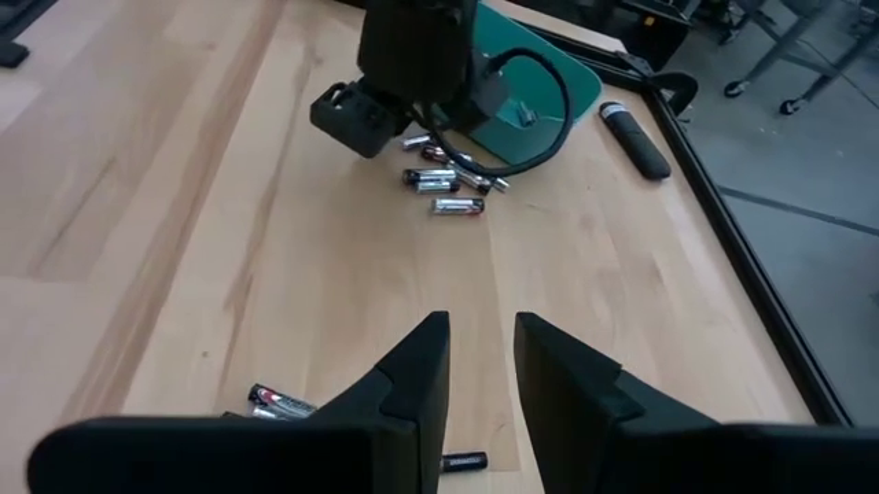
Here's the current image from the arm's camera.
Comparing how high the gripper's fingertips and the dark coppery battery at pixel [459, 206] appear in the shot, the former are lower.
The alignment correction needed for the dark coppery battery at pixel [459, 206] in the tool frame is 5 mm right and 51 mm down.
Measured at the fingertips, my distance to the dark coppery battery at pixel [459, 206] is 303 mm.
